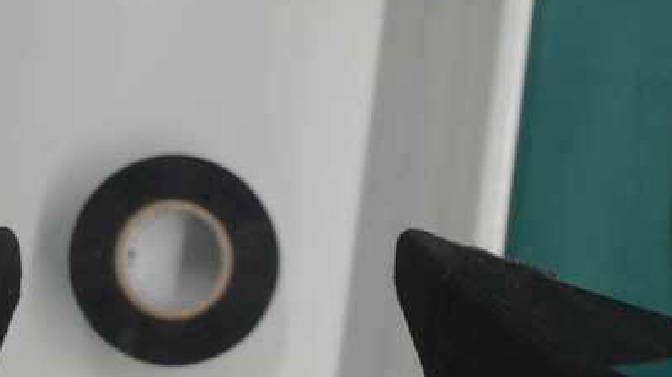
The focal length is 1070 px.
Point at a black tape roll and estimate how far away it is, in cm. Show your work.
Location: (165, 179)
Opposite edges: (173, 155), (173, 364)
Apparent size = 364 - 155 = 209 px
Real size ~ 6.6 cm
Depth = focal length * real size / apparent size = 1070 * 6.6 / 209 = 33.8 cm
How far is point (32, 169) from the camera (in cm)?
36.4
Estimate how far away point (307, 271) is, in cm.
35.6
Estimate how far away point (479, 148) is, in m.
0.319
